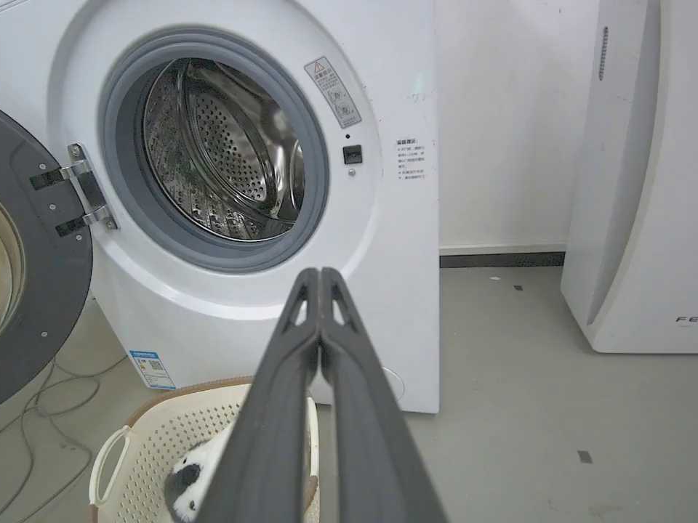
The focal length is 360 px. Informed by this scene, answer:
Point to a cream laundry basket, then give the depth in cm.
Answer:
[140, 444], 52.3 cm

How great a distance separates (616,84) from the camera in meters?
0.557

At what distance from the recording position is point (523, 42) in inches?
29.58

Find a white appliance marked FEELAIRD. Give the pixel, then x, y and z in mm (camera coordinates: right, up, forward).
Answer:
(686,181), at (467, 111, 521)

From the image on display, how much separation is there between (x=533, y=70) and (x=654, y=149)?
358 mm

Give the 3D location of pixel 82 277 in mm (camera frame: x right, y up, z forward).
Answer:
(-411, -25, 509)

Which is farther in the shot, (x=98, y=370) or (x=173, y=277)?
(x=98, y=370)

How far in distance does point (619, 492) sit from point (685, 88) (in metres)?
0.546

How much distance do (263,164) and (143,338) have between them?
470mm

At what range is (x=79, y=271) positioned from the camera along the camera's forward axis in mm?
503

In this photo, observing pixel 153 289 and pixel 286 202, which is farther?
pixel 286 202

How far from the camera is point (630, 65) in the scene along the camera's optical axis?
51.7 cm

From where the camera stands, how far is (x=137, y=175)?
0.527m

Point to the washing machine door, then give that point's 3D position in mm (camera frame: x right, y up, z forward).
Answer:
(61, 239), at (-418, 32, 474)

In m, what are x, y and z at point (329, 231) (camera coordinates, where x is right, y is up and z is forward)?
(-0.029, 0.043, 0.494)

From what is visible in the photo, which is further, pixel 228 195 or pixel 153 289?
pixel 228 195

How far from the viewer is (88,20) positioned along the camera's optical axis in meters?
0.392

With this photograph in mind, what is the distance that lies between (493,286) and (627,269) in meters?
0.368

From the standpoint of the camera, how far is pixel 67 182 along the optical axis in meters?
0.470

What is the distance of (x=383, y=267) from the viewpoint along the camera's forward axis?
489mm
